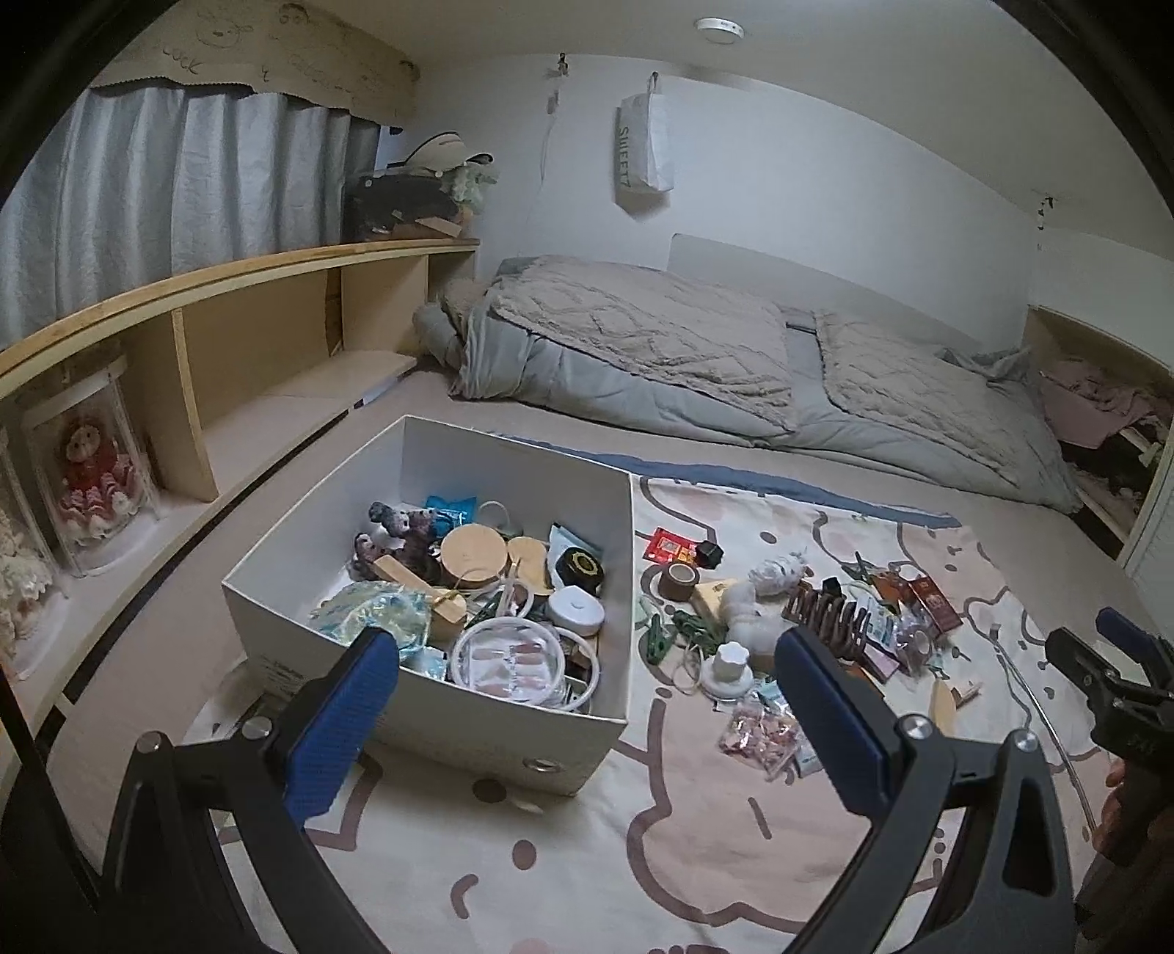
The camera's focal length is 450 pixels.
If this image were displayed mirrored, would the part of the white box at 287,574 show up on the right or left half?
right
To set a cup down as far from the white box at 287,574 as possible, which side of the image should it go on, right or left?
right
